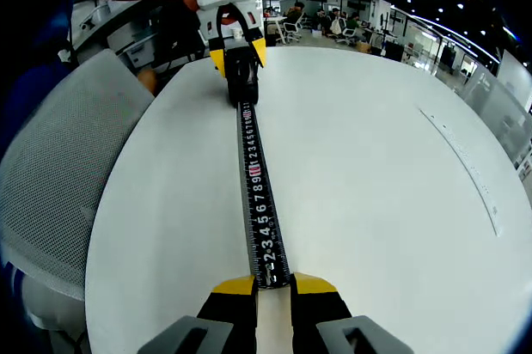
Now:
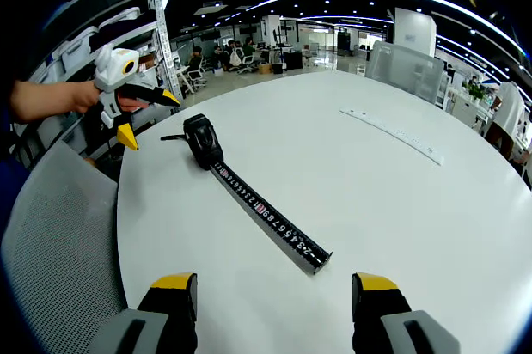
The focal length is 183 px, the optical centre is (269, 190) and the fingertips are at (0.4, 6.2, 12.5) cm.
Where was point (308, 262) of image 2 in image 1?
[260, 272]
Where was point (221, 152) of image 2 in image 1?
[256, 92]
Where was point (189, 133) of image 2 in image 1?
[227, 61]
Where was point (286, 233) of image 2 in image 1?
[261, 217]
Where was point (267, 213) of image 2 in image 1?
[258, 180]
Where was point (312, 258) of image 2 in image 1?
[269, 270]
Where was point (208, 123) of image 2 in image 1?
[252, 57]
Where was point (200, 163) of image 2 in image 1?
[231, 98]
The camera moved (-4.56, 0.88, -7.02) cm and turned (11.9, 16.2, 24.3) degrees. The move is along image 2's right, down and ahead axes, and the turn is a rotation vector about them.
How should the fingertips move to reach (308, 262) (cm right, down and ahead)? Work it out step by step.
Match in image 1: (260, 272)
Lens distortion: small
Corrected for the turn = (260, 272) rotated by (-11.9, -16.2, -24.3) degrees = (253, 333)
Disparity in y = 333 − 262 = 71 px
Pixels from centre = 333 − 190 = 143 px
Depth = (focal length × move down − pixels from centre × move ahead) ÷ disparity = (183 × 0.88 − 143 × (-7.02)) ÷ 71 = (161.04 − (-1003.86)) ÷ 71 = 1164.9 ÷ 71 = 16.4 cm
Right of the camera ≈ 3.8 cm
Down from the camera ≈ 6.9 cm
Offset = (right, down, depth) − fingertips = (3.8, 6.9, 16.4) − (0.4, 6.2, 12.5) = (3.4, 0.7, 3.9) cm
Between the fingers? no
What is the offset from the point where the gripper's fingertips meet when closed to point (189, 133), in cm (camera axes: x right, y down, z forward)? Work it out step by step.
Match in image 1: (227, 61)
Lens distortion: too large to triangulate
Depth by eye ≈ 27.5 cm
Right of the camera ≈ -13.3 cm
Down from the camera ≈ -9.5 cm
Offset = (right, down, depth) − fingertips = (-13.3, -9.5, 27.5) − (0.4, 6.2, 12.5) = (-13.7, -15.7, 15.0) cm
Between the fingers? no
